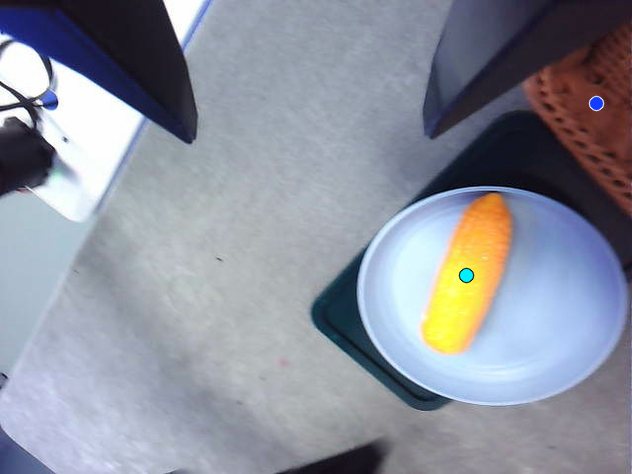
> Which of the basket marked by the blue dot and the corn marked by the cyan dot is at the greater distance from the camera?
the corn
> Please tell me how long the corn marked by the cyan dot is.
14.4 centimetres
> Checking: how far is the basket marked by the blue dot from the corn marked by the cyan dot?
14.6 centimetres
